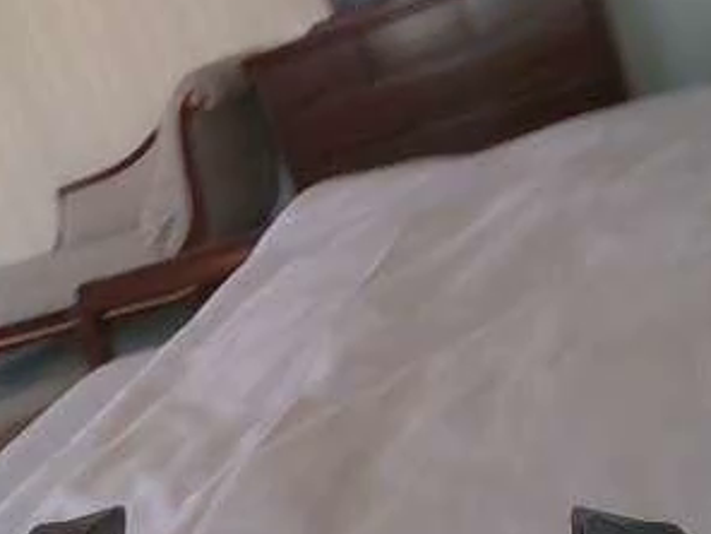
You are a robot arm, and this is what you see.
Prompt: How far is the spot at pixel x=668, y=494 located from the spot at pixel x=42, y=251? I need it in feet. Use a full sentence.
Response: From the spot at pixel x=668, y=494 to the spot at pixel x=42, y=251 it is 13.1 ft.

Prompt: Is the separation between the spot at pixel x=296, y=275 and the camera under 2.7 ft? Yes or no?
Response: no

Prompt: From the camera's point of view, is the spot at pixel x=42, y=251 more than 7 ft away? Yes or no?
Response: yes

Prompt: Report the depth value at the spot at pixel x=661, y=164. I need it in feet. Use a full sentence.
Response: The depth of the spot at pixel x=661, y=164 is 3.6 ft.

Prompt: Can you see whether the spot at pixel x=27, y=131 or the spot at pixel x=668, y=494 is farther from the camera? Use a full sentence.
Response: Of the spot at pixel x=27, y=131 and the spot at pixel x=668, y=494, the more remote from the camera is the spot at pixel x=27, y=131.

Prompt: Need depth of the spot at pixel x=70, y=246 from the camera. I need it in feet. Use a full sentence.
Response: The z-distance from the camera to the spot at pixel x=70, y=246 is 13.0 ft.

